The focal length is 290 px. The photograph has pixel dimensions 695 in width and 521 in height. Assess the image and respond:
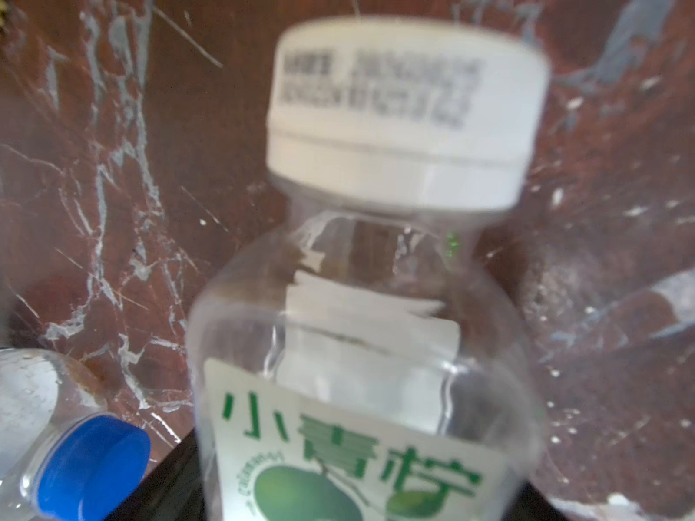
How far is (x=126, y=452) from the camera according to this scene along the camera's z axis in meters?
0.103

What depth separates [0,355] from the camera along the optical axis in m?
0.113

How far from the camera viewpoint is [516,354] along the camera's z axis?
83mm

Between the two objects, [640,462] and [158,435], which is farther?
[158,435]

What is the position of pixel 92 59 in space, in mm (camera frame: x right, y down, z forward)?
(-72, -53, 79)

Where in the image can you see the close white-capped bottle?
(375,316)

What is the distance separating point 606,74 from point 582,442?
0.092 metres

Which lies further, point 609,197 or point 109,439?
point 109,439

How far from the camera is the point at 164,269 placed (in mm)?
102

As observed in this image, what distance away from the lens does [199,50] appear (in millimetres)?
73

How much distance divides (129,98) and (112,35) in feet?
0.046

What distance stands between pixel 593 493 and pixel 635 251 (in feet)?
0.255

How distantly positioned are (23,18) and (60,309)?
10.3 centimetres

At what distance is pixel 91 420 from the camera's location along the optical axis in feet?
0.341

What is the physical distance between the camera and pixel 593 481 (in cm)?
9.6

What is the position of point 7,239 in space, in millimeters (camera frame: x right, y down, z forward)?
(-144, -8, 115)

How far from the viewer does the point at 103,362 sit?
131 millimetres

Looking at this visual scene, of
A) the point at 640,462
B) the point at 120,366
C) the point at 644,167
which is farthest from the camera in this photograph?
the point at 120,366
